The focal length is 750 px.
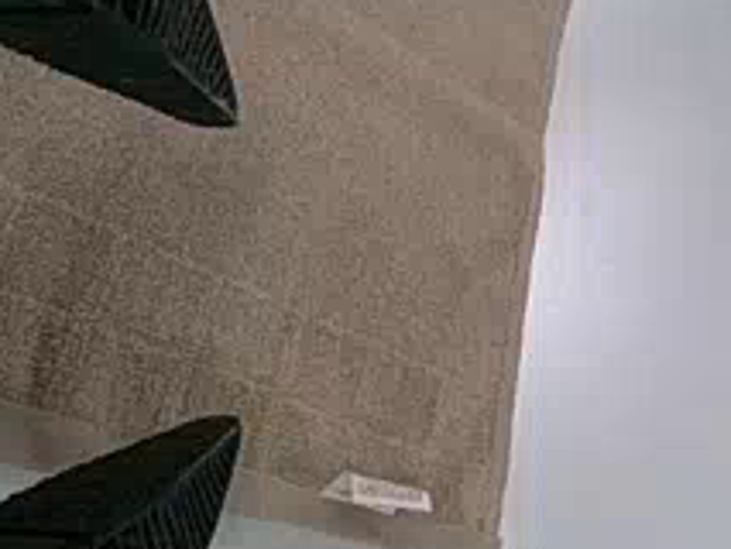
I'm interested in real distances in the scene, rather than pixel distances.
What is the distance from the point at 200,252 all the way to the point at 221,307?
0.02m

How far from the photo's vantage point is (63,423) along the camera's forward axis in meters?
0.22

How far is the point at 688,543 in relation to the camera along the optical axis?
1.075 feet

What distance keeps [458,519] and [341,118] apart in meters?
0.16

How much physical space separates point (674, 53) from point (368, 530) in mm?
397

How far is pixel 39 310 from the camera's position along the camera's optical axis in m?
0.23

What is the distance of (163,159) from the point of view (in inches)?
10.25

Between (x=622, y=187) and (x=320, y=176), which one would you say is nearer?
(x=320, y=176)

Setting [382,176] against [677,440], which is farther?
[677,440]

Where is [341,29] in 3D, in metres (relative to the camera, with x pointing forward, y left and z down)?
(0.324, 0.009, -0.104)

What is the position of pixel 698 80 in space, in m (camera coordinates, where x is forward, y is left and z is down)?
(0.494, -0.236, -0.139)

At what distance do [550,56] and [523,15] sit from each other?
2.7 centimetres

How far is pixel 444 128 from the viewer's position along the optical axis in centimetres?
33.7

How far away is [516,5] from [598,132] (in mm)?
83

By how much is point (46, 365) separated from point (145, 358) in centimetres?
2.6

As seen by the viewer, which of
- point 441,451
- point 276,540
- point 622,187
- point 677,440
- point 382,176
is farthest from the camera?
point 622,187

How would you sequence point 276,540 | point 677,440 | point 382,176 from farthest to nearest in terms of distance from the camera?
point 677,440, point 382,176, point 276,540

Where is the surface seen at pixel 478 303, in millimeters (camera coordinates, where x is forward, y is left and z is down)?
(311, -48, 12)

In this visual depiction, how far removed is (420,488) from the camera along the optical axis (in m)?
0.27

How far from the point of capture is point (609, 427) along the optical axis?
1.071 feet

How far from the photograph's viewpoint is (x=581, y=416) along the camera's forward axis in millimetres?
319

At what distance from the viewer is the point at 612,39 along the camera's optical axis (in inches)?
17.56
